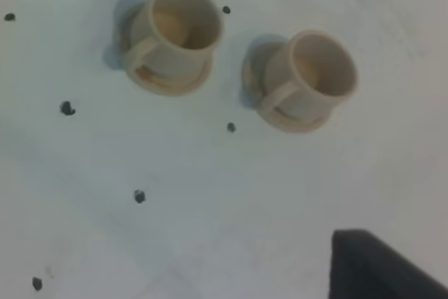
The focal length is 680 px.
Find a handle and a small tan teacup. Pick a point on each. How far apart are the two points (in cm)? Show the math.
Handle: at (286, 89), depth ≈ 47.3 cm
Small tan teacup: at (168, 41), depth ≈ 44.1 cm
Gap in the image plane ≈ 8.9 cm
Depth gap = 47.3 - 44.1 = 3.2 cm
Straight-line distance = sqrt(gap in the image plane^2 + depth gap^2) = sqrt(8.9^2 + 3.2^2) = 9.5 cm
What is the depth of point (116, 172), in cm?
43.4
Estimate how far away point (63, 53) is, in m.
0.455
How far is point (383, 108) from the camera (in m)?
0.559
